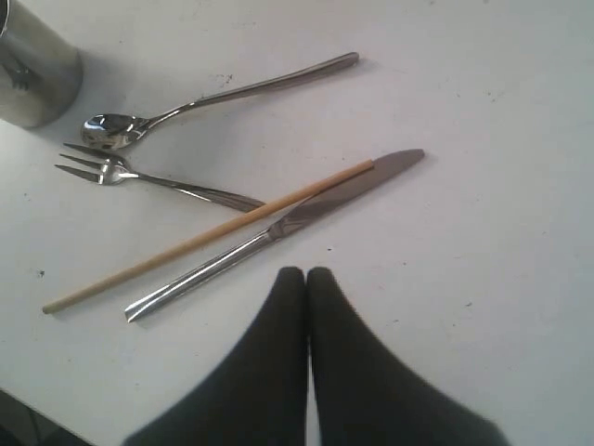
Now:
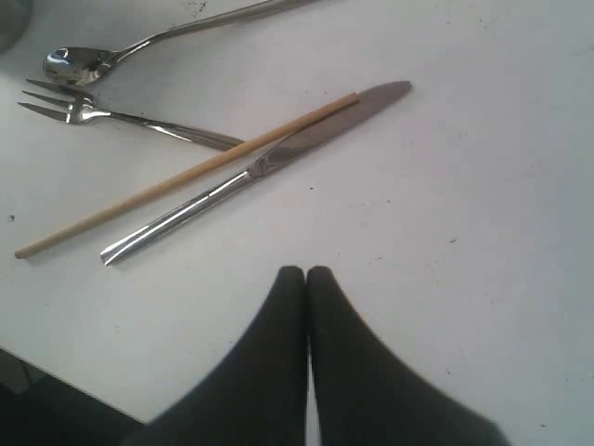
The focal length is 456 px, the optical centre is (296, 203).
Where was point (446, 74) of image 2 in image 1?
[458, 143]
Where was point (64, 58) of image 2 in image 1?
[100, 124]
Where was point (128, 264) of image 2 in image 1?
[150, 321]
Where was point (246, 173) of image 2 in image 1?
[266, 233]
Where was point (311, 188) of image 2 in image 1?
[329, 249]
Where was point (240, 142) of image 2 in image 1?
[262, 204]
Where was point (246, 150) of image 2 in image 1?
[267, 212]
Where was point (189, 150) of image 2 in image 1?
[213, 212]
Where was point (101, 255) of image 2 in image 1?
[125, 312]
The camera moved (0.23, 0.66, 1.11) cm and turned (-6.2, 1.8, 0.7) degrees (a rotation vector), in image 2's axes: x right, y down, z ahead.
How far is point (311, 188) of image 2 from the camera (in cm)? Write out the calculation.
In image 1: (329, 249)
Lens distortion: small
Corrected for the turn = (329, 249) rotated by (6.2, -1.8, -0.7) degrees = (315, 199)
Parallax in y = 199 - 188 = 11 px
Pixels from centre = 199 - 203 = -4 px
Depth = (focal length * move down - pixels from centre * move ahead) / parallax = (456 * 0.66 - (-4) * 1.11) / 11 = (300.96 - (-4.44)) / 11 = 305.4 / 11 = 27.8 cm
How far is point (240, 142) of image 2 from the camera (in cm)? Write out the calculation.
In image 1: (262, 204)
Lens distortion: small
Corrected for the turn = (262, 204) rotated by (6.2, -1.8, -0.7) degrees = (247, 155)
Parallax in y = 155 - 142 = 13 px
Pixels from centre = 155 - 203 = -48 px
Depth = (focal length * move down - pixels from centre * move ahead) / parallax = (456 * 0.66 - (-48) * 1.11) / 13 = (300.96 - (-53.28)) / 13 = 354.24 / 13 = 27.2 cm
